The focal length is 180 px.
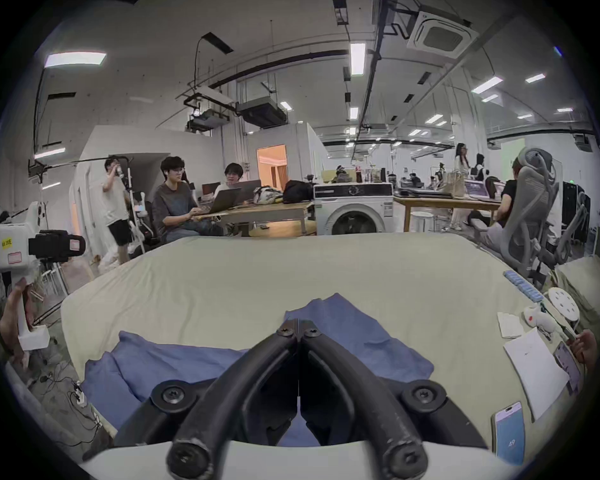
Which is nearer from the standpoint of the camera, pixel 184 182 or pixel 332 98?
pixel 184 182

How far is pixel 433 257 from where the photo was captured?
2.002ft

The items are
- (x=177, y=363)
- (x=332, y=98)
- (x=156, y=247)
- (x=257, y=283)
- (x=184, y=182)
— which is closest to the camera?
(x=177, y=363)

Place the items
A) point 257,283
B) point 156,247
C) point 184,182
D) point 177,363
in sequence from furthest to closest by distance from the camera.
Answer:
point 156,247, point 184,182, point 257,283, point 177,363

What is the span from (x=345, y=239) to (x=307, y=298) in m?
0.57

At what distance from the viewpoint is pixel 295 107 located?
665.5 cm

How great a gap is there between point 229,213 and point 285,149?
5.39m

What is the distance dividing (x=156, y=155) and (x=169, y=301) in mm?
5252

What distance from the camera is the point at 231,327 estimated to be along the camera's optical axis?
369mm

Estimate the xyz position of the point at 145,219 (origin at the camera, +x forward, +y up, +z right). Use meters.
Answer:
(2.516, 0.386, -2.825)

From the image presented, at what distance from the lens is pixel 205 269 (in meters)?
0.69

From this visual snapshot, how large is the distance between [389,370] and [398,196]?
4.113 feet

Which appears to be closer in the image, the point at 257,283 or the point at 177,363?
the point at 177,363

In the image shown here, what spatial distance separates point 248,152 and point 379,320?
269.86 inches

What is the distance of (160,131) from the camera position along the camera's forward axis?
335.6cm

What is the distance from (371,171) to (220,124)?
19.936 feet

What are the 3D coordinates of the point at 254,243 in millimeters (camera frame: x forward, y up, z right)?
(1043, -19, -265)

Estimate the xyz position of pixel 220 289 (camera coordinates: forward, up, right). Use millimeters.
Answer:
(538, -160, -256)

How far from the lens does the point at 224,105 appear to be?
413.3 centimetres

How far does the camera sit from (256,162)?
19.972ft

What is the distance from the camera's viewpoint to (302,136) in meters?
5.62

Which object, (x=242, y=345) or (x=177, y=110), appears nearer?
(x=242, y=345)

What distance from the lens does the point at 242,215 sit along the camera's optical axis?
1.33 metres
